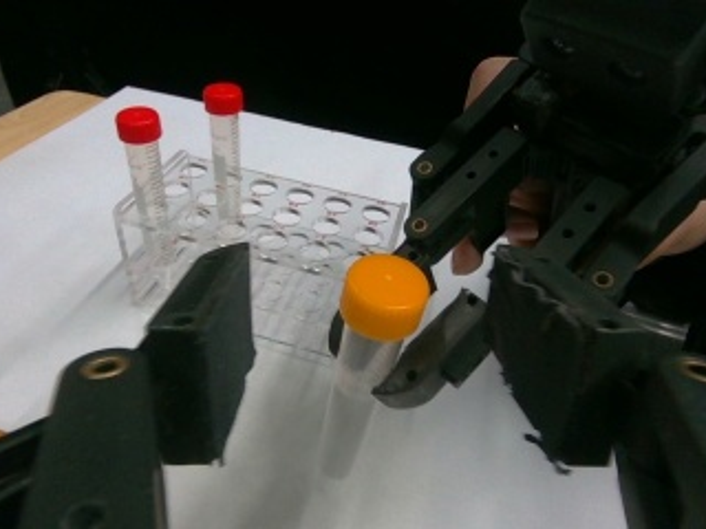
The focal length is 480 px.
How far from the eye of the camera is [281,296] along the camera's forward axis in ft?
1.03

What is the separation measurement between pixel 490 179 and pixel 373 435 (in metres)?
0.16

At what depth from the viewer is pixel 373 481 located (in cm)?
23.7

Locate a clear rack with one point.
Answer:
[301, 236]

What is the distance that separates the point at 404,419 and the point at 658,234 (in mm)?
169

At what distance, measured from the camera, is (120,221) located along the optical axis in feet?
0.83

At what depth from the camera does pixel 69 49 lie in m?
1.25

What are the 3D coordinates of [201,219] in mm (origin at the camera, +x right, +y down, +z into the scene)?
(-87, -26, 270)

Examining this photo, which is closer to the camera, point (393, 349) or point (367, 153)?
point (393, 349)

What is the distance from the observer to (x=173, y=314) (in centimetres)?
7.7

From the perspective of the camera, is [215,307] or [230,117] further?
[230,117]

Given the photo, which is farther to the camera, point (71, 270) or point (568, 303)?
point (71, 270)

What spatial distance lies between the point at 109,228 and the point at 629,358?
0.36 meters

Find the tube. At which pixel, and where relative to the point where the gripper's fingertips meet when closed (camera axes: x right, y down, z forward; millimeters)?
(360, 373), offset (-2, 24, 20)

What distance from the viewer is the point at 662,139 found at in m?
0.14

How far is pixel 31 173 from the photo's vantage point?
39.1cm

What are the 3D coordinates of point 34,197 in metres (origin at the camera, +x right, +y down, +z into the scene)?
(-0.256, -0.054, 0.366)

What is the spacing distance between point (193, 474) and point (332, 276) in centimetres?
11.8

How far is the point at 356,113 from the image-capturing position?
102.2 cm
